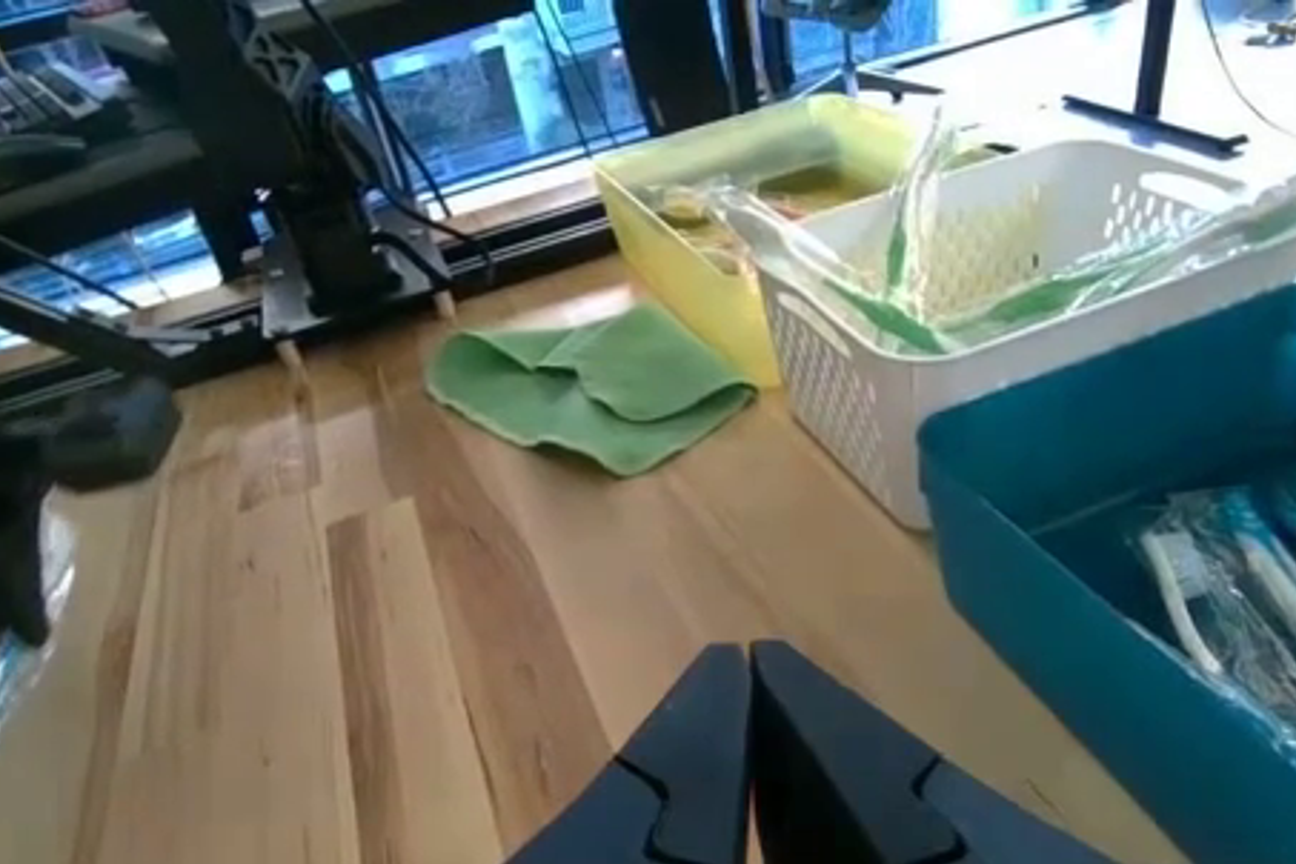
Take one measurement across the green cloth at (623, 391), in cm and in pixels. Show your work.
Actual size ~ 15.1 cm
Edge pixels: (464, 416), (735, 374)
Size in pixels = sqrt((735 - 464)**2 + (416 - 374)**2) = 274 px
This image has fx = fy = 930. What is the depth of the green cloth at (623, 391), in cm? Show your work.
Distance from the camera = focal length * actual size / size in pixels = 930 * 15.1 / 274 = 51.3 cm
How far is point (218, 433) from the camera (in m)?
0.548
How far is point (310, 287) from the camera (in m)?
0.633
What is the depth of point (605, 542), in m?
0.405
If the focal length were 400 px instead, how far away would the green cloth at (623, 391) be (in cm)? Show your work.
Distance from the camera = focal length * actual size / size in pixels = 400 * 15.1 / 274 = 22.0 cm
